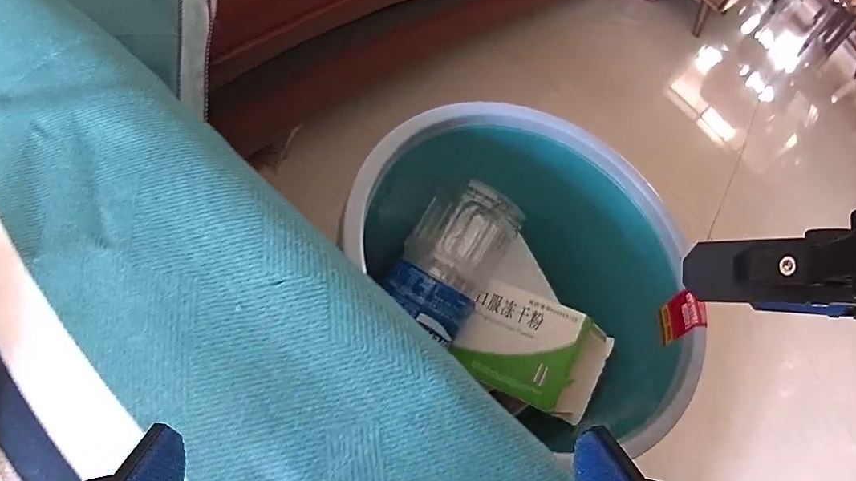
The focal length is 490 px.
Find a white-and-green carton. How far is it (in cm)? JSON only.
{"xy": [525, 345], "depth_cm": 33.2}
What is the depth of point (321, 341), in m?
0.160
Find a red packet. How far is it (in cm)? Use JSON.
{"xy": [681, 313], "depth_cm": 27.7}
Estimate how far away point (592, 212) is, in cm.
33.7
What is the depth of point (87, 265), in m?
0.153
